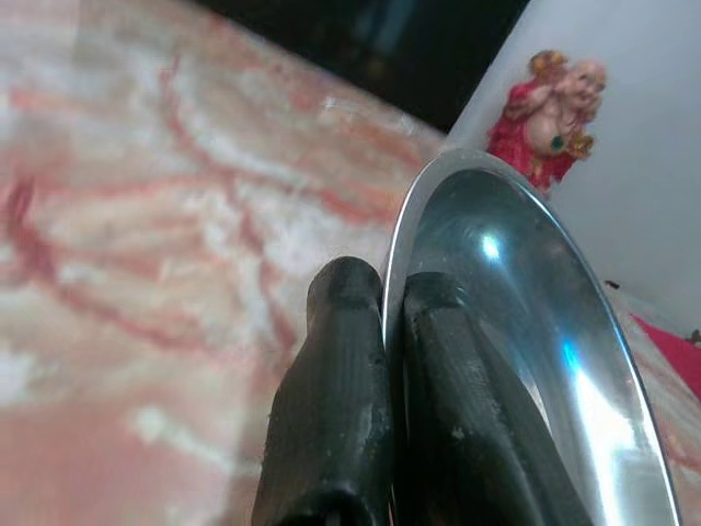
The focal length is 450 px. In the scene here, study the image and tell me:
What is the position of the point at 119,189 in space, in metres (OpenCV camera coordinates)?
(-0.164, -0.051, 0.306)

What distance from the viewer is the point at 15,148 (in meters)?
0.288

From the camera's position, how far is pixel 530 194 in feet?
0.642

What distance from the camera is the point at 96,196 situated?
289 millimetres

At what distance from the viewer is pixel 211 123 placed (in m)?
0.444

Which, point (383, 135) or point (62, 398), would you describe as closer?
point (62, 398)

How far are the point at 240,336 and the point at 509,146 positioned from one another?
1.186 meters

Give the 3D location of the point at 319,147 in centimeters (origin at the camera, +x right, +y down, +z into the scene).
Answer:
(-4.4, -13.9, 53.5)

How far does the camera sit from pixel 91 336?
0.212 meters

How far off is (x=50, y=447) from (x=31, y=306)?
2.93 inches

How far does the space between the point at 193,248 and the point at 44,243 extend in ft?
0.271

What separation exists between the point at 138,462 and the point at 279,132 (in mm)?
404

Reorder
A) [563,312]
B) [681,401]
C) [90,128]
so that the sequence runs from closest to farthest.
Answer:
[563,312], [90,128], [681,401]

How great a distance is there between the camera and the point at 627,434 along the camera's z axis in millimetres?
207

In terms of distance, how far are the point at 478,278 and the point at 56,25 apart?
50.4 cm

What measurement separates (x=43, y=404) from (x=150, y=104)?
1.046ft

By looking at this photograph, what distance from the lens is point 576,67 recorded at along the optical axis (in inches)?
46.59

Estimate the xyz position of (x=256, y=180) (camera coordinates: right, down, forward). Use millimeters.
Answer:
(-90, -75, 403)

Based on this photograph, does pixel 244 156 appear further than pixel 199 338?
Yes

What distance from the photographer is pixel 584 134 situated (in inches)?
49.04

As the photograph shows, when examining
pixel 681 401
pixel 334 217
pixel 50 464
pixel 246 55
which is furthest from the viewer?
pixel 246 55

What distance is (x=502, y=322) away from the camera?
0.660 feet

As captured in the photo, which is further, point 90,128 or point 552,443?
point 90,128
